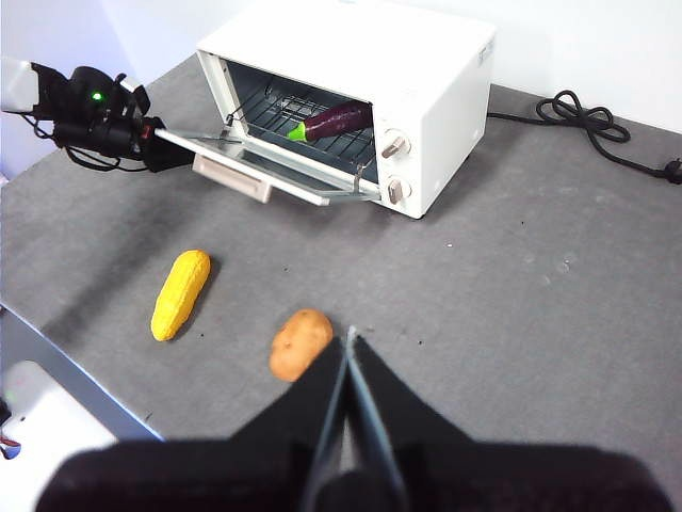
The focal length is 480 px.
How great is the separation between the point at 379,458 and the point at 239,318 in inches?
22.41

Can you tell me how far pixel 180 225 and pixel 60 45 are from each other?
1031 millimetres

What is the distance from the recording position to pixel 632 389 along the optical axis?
521 mm

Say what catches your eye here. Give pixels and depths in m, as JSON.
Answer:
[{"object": "oven", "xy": [432, 75], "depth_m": 0.566}, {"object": "glossy dark purple eggplant", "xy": [339, 117], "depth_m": 0.653}]

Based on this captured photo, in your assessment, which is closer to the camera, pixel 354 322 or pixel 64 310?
pixel 354 322

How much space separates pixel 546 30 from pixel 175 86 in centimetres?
69.7

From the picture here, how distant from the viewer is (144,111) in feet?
2.13

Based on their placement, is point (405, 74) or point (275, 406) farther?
point (405, 74)

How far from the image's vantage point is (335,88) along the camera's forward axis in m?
0.58

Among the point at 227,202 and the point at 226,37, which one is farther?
the point at 227,202

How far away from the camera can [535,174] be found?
2.397ft

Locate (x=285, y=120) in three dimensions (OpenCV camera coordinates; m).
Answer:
(-0.107, -0.222, 0.794)

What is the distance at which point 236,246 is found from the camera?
2.313ft

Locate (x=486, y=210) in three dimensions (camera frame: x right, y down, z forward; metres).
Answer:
(0.198, -0.064, 0.697)

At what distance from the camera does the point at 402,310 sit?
61.1 centimetres

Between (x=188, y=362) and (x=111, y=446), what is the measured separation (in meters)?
0.58

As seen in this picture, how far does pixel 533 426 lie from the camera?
0.51 metres

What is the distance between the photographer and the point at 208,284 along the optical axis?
0.67 m
